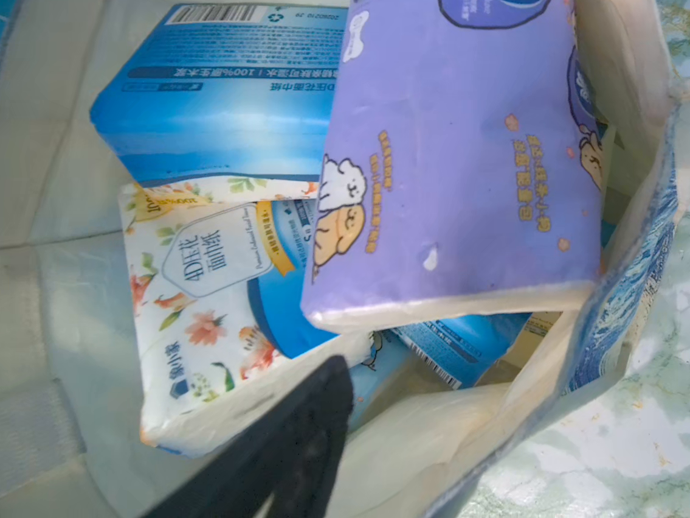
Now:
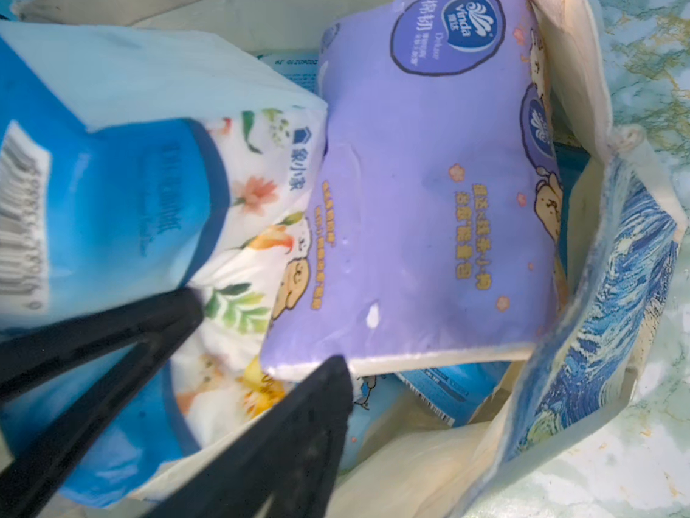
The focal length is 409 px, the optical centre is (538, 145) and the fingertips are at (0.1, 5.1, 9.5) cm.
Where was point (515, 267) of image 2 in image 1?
[571, 212]
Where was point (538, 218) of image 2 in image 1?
[586, 171]
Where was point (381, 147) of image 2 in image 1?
[434, 96]
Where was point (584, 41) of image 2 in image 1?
[630, 5]
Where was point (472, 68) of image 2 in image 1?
[523, 23]
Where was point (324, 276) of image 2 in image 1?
[379, 220]
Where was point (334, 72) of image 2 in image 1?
[374, 22]
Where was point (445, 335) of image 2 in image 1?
[510, 274]
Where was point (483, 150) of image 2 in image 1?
[534, 103]
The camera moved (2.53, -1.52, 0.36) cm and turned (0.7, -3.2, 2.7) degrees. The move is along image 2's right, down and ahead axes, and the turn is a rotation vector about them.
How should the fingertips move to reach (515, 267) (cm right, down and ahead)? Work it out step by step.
In image 1: (571, 212)
Lens distortion: small
With the camera's turn undone = (571, 212) rotated by (-0.7, 3.2, -2.7) degrees = (597, 215)
Parallax in x = 597 - 515 = 82 px
Pixels from centre = 597 - 538 = 59 px
Depth = (focal length * move right - pixels from centre * move ahead) / parallax = (409 * 2.53 - 59 * 0.36) / 82 = (1034.77 - 21.24) / 82 = 1013.53 / 82 = 12.4 cm
Right of the camera: about -0.7 cm
Down from the camera: about 3.4 cm
Offset = (right, down, depth) - fingertips = (-0.7, 3.4, 12.4) - (0.1, 5.1, 9.5) = (-0.8, -1.7, 2.9) cm
If I closed now, would that point be between the fingertips? no
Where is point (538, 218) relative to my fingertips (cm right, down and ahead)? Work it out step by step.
In image 1: (586, 171)
Lens distortion: small
With the camera's turn undone = (586, 171) rotated by (-0.7, 3.2, -2.7) degrees = (611, 173)
Parallax in x = 611 - 538 = 73 px
Pixels from centre = 611 - 538 = 73 px
Depth = (focal length * move right - pixels from centre * move ahead) / parallax = (409 * 2.53 - 73 * 0.36) / 73 = (1034.77 - 26.28) / 73 = 1008.49 / 73 = 13.8 cm
Right of the camera = (x - centre x) * depth / focal length = (538 - 538) * 13.8 / 409 = 0.0 cm
Down from the camera = (y - centre y) * depth / focal length = (218 - 145) * 13.8 / 409 = 2.5 cm
Offset = (right, down, depth) - fingertips = (0.0, 2.5, 13.8) - (0.1, 5.1, 9.5) = (-0.1, -2.6, 4.3) cm
If I closed now, would that point be between the fingertips? no
